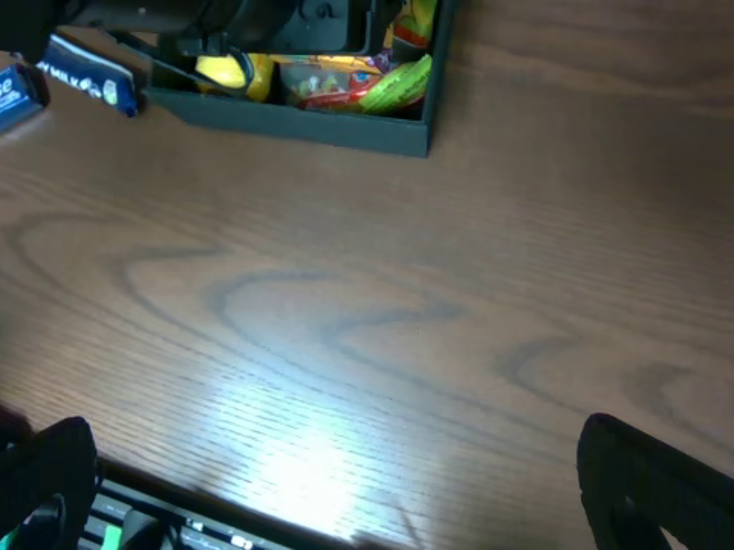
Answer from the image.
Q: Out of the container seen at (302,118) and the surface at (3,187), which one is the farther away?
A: the surface at (3,187)
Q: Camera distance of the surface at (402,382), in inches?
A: 15.2 in
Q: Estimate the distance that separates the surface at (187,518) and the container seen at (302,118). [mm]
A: 319 mm
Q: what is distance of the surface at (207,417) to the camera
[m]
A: 0.402 m
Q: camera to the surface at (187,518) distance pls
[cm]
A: 38.1 cm
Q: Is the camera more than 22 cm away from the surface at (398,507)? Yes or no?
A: yes
